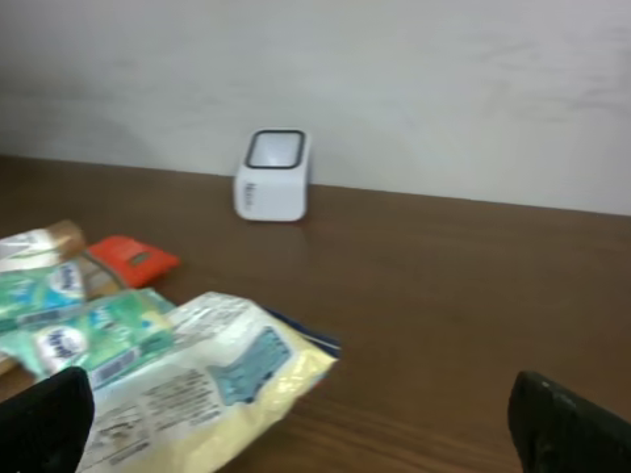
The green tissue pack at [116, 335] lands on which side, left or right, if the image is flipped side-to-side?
Right
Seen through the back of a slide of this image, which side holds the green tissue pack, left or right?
Right
